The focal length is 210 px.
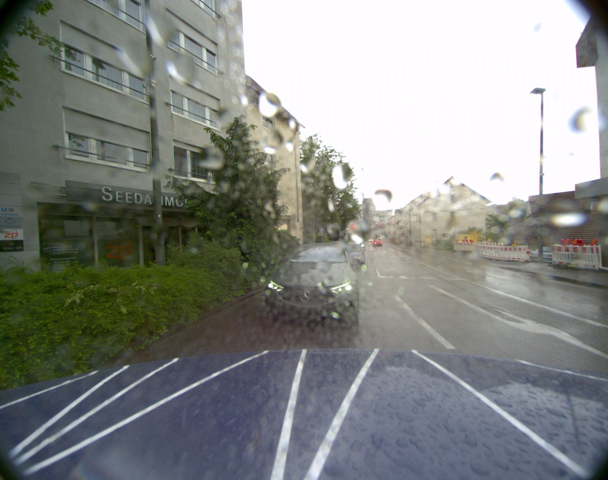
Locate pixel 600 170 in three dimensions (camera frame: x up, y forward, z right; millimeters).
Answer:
(3051, 9064, 12532)

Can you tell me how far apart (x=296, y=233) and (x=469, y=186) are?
33265 mm

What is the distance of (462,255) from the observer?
773 inches

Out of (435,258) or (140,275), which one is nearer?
(140,275)

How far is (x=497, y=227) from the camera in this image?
6588cm

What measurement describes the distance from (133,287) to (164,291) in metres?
0.47

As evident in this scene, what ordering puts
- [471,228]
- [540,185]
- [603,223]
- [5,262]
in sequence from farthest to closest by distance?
[471,228]
[540,185]
[603,223]
[5,262]

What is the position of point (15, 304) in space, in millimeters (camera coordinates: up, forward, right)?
(-722, 2498, -3384)

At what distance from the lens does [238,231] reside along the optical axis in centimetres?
644

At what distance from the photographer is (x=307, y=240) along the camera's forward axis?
882 inches

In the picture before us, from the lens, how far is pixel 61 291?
302cm

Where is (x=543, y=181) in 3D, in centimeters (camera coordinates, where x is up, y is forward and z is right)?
(353, 1230, 1371)

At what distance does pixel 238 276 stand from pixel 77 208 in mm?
5770

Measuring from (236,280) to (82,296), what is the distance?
2971 millimetres

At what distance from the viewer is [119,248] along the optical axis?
31.4ft

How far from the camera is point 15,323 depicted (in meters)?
2.34

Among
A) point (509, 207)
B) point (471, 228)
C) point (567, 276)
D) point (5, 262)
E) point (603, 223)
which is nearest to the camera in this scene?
point (5, 262)

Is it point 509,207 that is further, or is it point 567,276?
point 509,207

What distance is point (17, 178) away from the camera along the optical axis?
5827 mm

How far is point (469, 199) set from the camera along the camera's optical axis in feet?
115

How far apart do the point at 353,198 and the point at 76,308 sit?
2793 cm

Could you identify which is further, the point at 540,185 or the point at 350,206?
the point at 350,206

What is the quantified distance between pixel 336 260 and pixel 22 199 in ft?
29.1
